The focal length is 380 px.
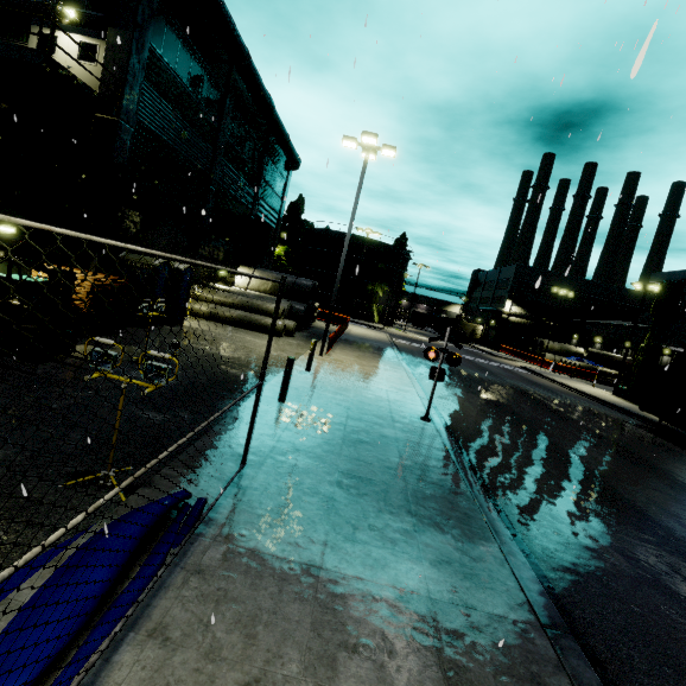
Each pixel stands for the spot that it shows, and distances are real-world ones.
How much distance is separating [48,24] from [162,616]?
19749 mm

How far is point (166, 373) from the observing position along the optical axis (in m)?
4.87

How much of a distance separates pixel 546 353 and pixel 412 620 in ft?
181

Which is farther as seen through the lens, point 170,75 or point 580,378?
point 580,378

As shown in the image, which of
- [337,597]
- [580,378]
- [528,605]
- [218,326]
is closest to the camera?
[337,597]

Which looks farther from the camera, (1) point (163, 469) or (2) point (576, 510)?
(2) point (576, 510)

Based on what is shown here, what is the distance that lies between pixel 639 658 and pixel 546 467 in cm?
645

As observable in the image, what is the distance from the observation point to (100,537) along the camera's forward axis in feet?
12.6

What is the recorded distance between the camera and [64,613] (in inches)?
115

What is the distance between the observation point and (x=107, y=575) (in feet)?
10.8

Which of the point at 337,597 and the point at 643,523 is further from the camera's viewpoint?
the point at 643,523

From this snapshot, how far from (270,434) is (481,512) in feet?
13.5

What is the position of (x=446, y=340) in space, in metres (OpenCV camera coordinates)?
(3.01, -0.08, 11.01)

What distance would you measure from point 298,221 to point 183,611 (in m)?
58.7

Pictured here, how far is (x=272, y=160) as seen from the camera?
1251 inches

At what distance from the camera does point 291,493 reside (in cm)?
571

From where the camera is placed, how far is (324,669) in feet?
10.5

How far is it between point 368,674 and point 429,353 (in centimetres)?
845

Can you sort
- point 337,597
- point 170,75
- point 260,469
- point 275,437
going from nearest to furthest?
point 337,597, point 260,469, point 275,437, point 170,75

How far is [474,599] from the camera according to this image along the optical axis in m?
4.40

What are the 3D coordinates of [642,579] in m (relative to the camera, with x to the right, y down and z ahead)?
(4.79, 3.78, 6.12)

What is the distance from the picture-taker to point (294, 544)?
15.2ft

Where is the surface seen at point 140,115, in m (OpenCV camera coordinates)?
(-8.14, -9.14, 15.13)
